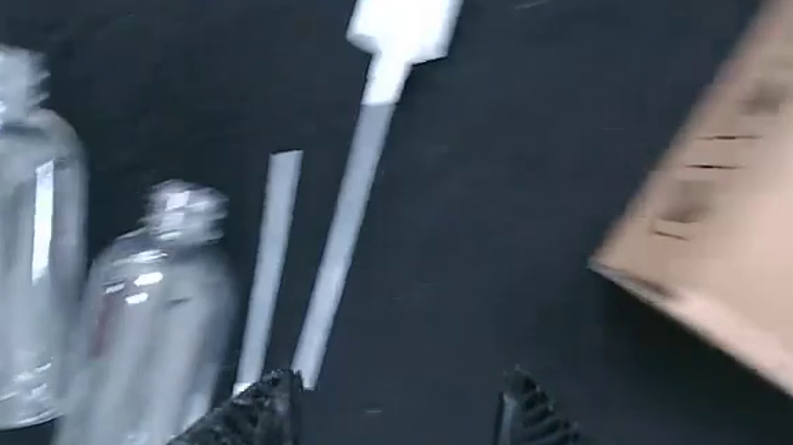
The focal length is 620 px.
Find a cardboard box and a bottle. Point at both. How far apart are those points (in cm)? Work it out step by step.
Cardboard box: pixel (705, 247), depth ≈ 17.0 cm
Bottle: pixel (3, 166), depth ≈ 17.9 cm
Offset in the image plane ≈ 19.6 cm
Depth offset = 17.9 - 17.0 = 0.9 cm
Distance = √(offset in the image plane² + depth offset²) = √(19.6² + 0.9²) = 19.6 cm
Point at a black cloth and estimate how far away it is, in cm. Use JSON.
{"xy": [189, 75], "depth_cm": 19.4}
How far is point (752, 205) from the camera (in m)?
0.205
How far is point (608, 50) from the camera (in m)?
0.191
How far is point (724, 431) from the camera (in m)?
0.225
